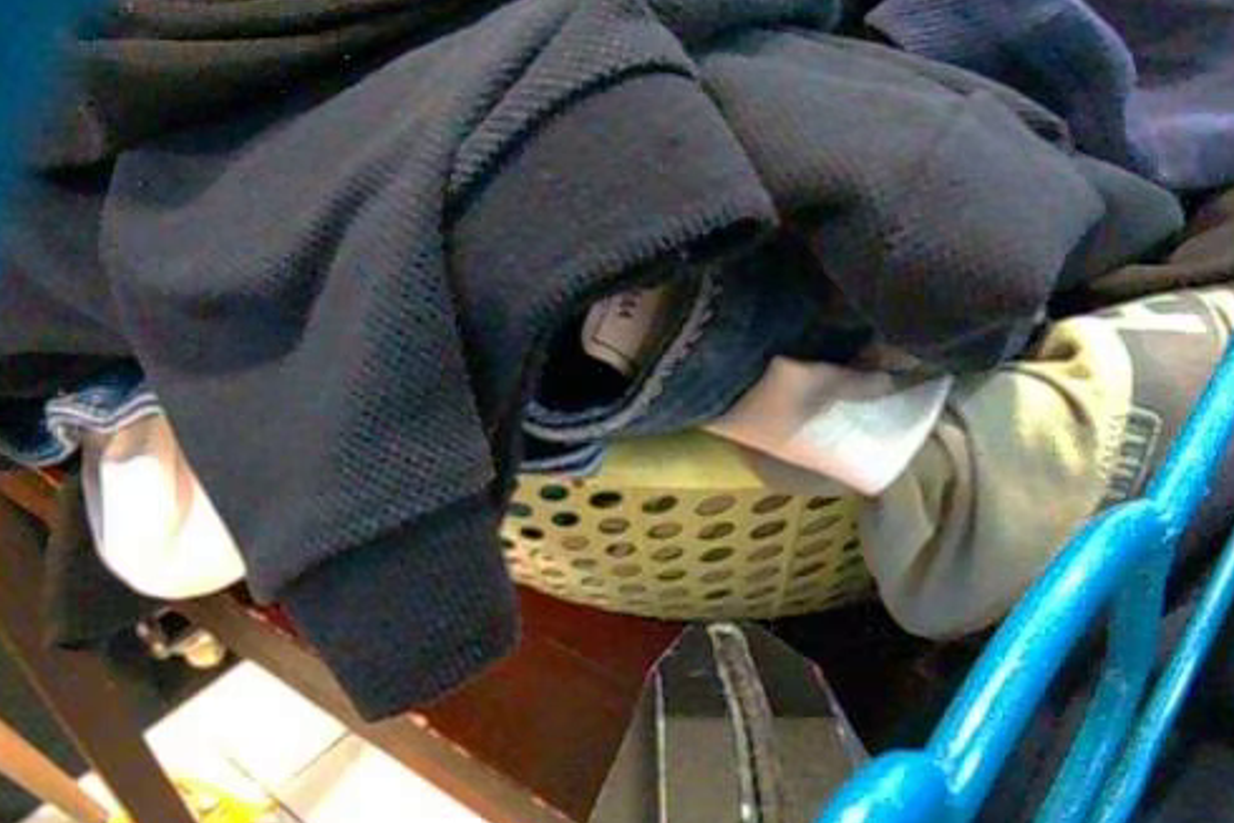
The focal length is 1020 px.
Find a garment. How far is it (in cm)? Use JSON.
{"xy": [1048, 436], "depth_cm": 17.9}
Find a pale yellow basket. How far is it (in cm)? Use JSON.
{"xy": [678, 529], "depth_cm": 21.9}
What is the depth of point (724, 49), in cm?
14.0
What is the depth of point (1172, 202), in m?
0.217
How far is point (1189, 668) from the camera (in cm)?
17.0
